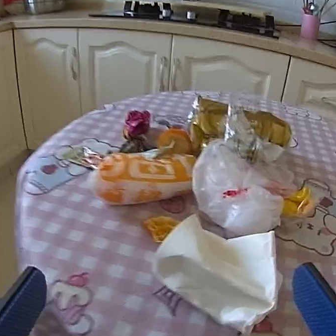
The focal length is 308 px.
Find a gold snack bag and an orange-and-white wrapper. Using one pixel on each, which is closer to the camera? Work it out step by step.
Gold snack bag: pixel (268, 128), depth ≈ 35.2 cm
Orange-and-white wrapper: pixel (143, 179), depth ≈ 28.2 cm
Compare the depths: 28.2 < 35.2
Answer: orange-and-white wrapper
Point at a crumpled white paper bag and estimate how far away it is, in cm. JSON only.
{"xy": [223, 273], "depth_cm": 19.3}
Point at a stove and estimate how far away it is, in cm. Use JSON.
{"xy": [167, 12], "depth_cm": 105.2}
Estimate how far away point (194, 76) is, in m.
1.03
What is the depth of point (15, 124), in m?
1.44
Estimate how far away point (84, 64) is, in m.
1.17
